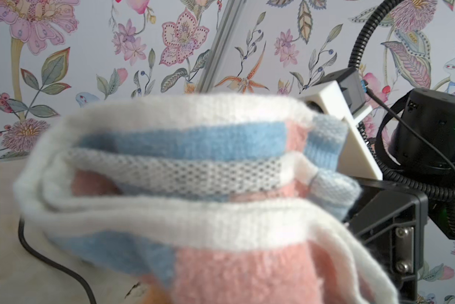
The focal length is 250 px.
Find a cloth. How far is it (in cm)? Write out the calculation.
Position in the image: (194, 192)
Edges: (161, 293), (324, 115)
Span in the image = √((324 - 161)² + (293 - 115)²) = 241 px
True span ≈ 5.6 cm
Depth = focal length · true span / span in the image = 250 · 5.6 / 241 = 5.8 cm
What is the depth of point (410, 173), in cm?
22.0
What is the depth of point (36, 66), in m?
0.469
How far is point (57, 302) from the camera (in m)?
0.352
